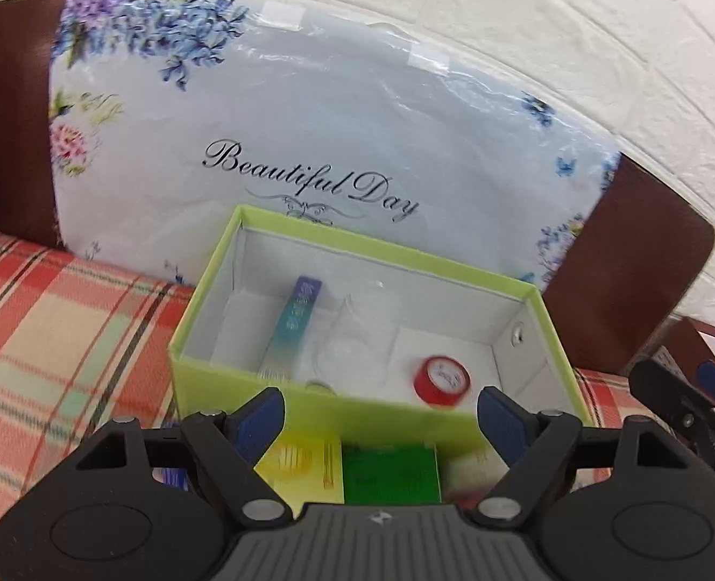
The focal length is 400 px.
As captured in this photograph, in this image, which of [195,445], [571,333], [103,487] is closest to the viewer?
[103,487]

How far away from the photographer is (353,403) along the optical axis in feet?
0.68

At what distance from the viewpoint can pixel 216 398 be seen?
0.689 feet

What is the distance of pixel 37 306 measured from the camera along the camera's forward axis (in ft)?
0.88

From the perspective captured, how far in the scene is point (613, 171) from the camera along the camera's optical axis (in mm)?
284

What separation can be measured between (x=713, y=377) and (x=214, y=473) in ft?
1.69

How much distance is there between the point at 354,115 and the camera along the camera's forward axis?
265mm

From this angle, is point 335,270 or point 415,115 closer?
point 415,115

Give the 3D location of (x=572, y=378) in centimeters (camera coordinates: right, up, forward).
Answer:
(16.4, -6.8, 27.0)

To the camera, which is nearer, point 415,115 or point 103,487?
point 103,487

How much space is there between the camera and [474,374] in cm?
37.0

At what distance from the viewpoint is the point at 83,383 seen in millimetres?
239

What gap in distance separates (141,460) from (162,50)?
0.28m

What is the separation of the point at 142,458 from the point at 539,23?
34.2 cm

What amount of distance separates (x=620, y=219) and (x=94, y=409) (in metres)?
0.47

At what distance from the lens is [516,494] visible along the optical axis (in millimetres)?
61

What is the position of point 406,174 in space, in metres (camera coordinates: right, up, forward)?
(0.037, 0.089, 0.294)

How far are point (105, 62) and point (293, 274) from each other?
246 millimetres

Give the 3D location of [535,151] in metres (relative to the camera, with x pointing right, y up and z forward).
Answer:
(0.138, 0.110, 0.279)

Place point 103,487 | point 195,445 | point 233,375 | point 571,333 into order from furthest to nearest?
point 571,333
point 233,375
point 195,445
point 103,487

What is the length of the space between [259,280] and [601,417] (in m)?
0.39

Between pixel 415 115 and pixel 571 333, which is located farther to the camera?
pixel 571 333

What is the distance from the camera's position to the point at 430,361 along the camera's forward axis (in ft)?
1.11
